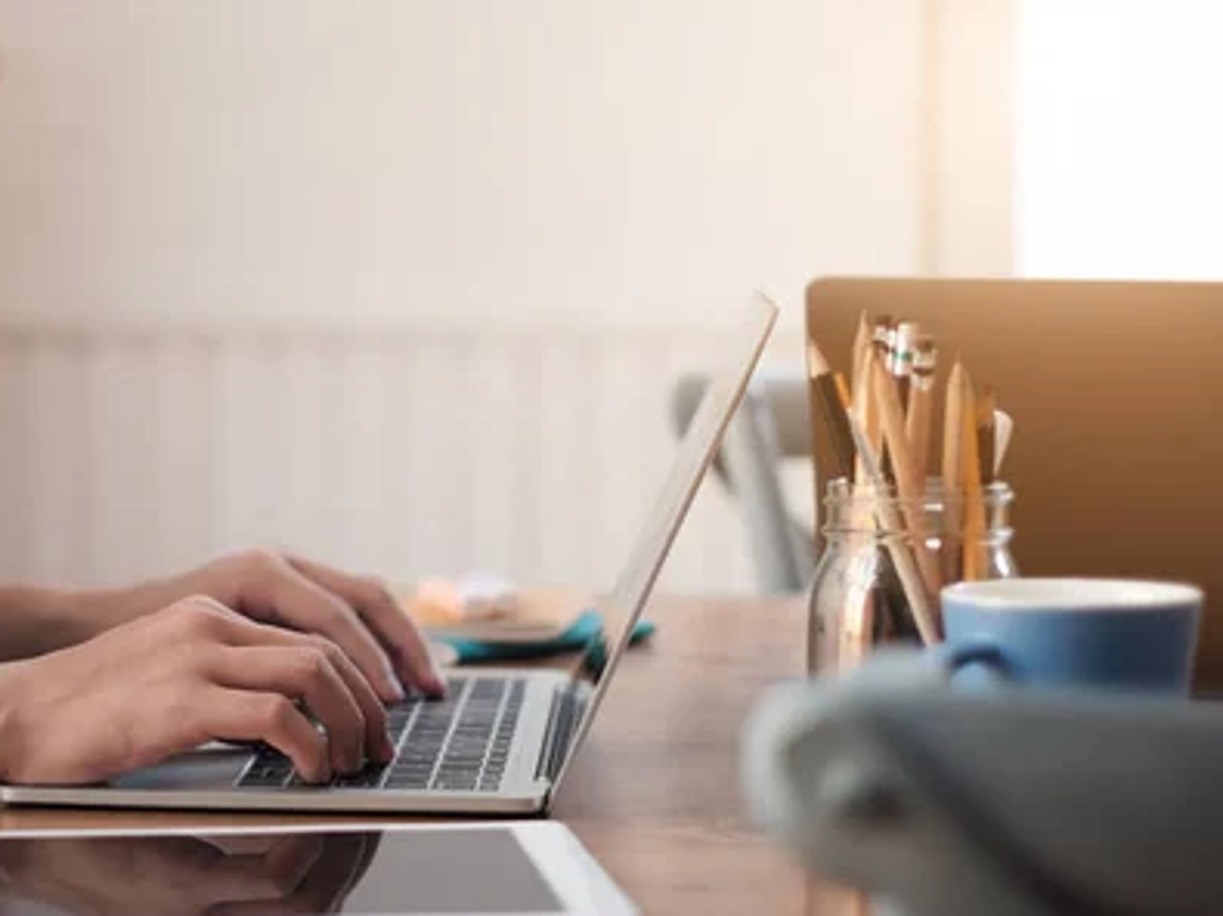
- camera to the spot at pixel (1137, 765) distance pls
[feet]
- It's roughly 2.5 feet from the lens.
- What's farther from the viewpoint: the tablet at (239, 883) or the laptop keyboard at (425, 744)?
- The laptop keyboard is more distant.
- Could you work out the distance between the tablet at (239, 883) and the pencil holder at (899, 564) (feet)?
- They're about 1.0 feet apart.
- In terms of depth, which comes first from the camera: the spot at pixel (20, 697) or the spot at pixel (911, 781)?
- Going with the spot at pixel (911, 781).
